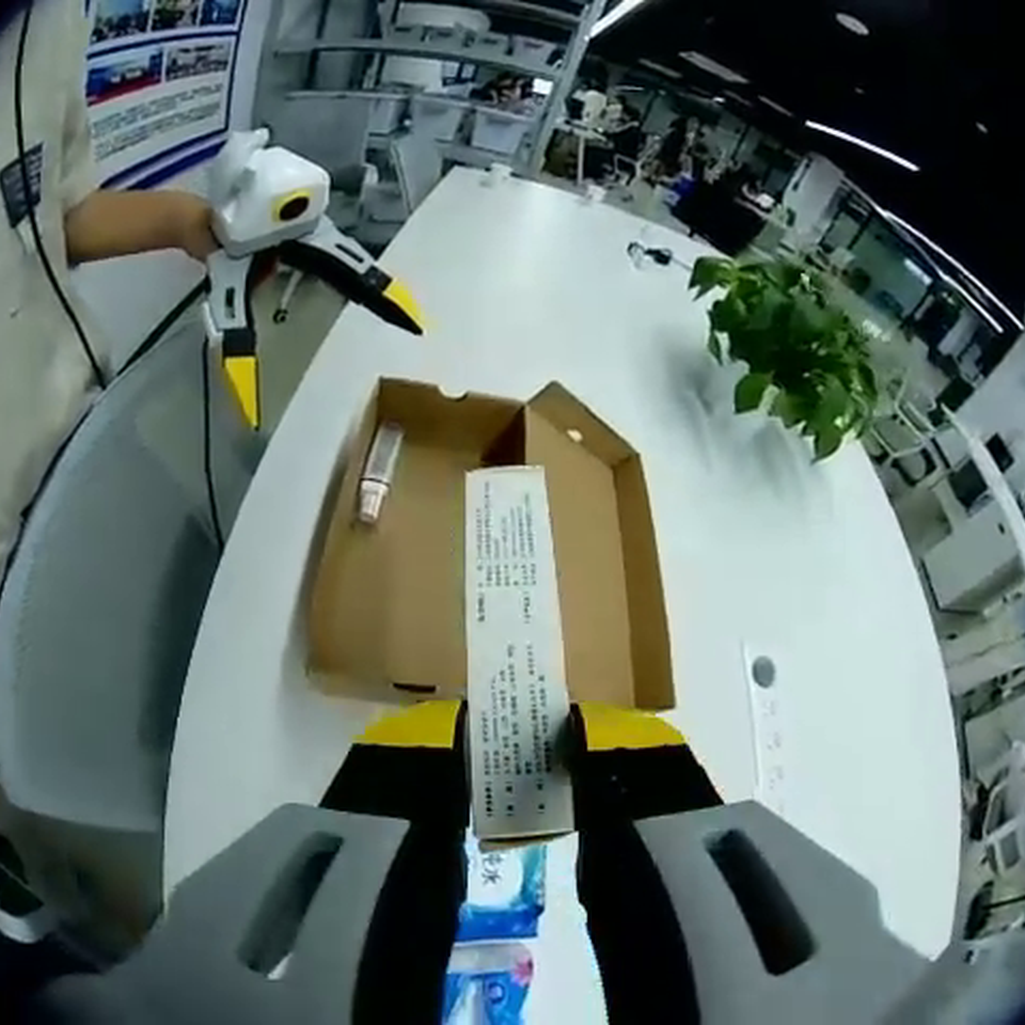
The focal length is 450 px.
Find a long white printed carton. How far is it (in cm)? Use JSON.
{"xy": [517, 641], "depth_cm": 12.2}
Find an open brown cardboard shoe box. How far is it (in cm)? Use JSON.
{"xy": [417, 577], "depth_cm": 40.9}
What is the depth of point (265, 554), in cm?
37.7
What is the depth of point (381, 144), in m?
1.608
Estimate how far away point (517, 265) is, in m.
0.848
